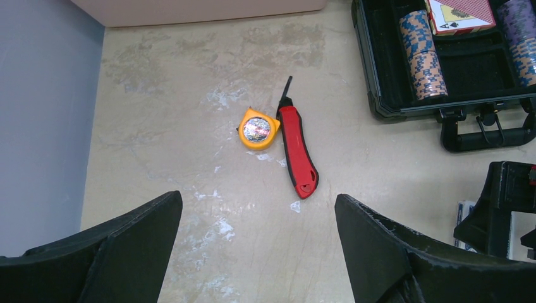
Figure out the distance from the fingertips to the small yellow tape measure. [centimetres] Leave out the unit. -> 27.1
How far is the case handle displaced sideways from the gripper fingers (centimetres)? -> 31.6 right
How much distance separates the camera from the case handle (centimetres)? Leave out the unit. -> 38.7
